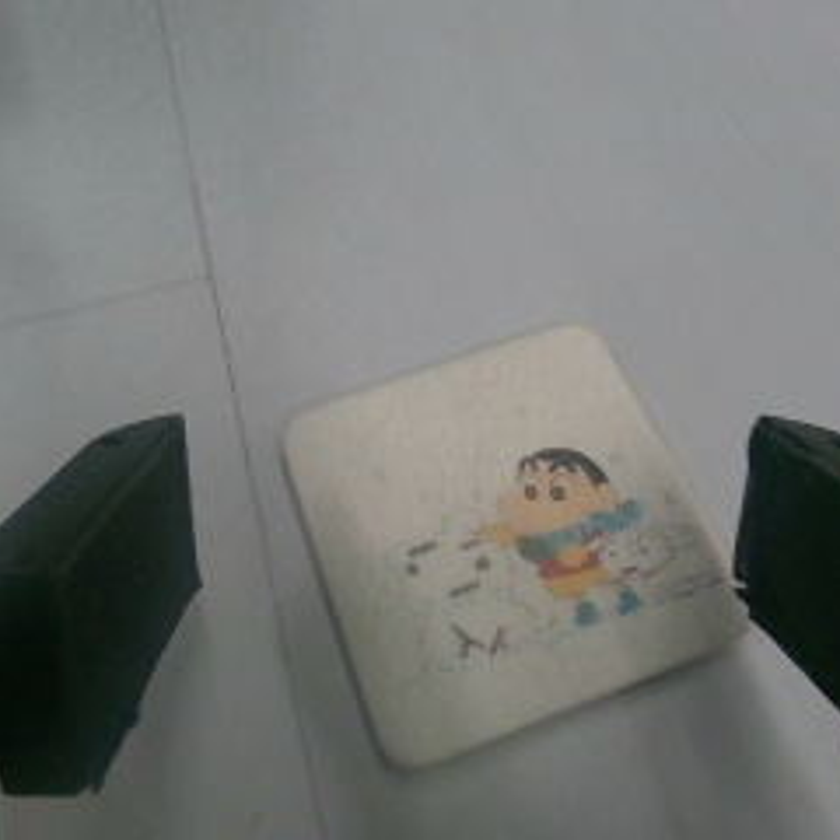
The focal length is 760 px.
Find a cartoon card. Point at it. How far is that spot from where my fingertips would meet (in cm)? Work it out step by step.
Where the fingertips would meet: pixel (458, 463), depth: about 11.2 cm
Cartoon card: pixel (519, 554), depth: about 11.3 cm
Ahead = object depth - fingertip depth = 11.3 - 11.2 = 0.1 cm
Right of the fingertips: about 0.9 cm
Down from the fingertips: about 1.4 cm
Straight-line distance = sqrt(ahead^2 + right^2 + down^2) = sqrt(0.1^2 + 0.9^2 + 1.4^2) = 1.7 cm
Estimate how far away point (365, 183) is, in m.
0.153
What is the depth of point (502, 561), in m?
0.113
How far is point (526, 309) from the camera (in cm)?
13.9
